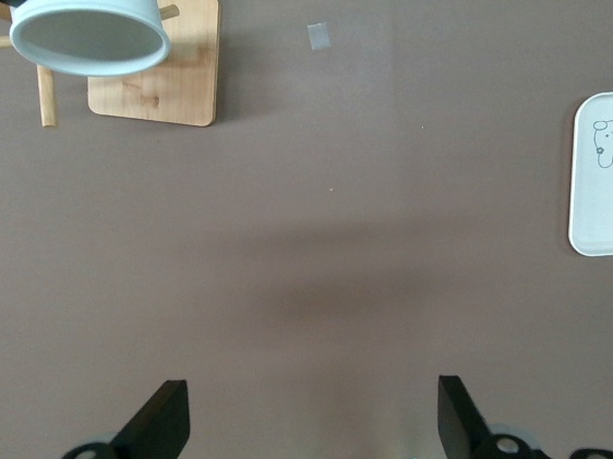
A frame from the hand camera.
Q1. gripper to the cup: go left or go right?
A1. left

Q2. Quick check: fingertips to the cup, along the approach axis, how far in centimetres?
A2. 11

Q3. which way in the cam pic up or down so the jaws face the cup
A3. up

